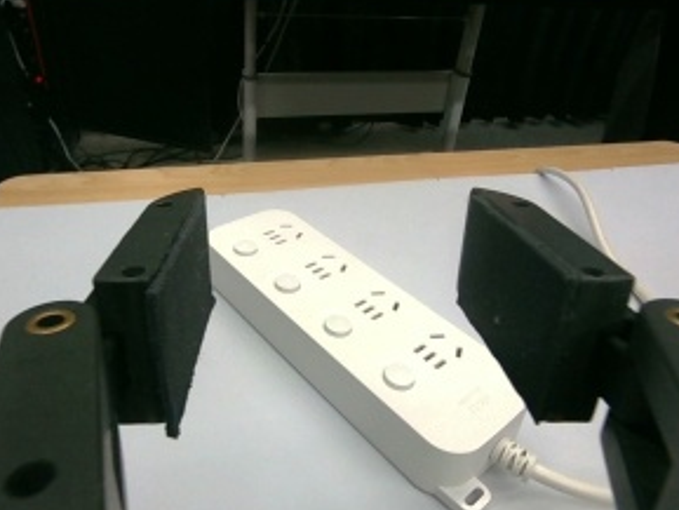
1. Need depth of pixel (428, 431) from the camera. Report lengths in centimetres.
about 22.1 cm
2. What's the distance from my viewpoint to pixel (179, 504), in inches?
about 8.3 in
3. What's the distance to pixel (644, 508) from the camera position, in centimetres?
about 7.0 cm
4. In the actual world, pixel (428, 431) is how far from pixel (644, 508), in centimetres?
about 15.6 cm
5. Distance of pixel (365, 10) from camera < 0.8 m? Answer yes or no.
no
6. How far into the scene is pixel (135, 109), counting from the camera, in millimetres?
about 1878 mm
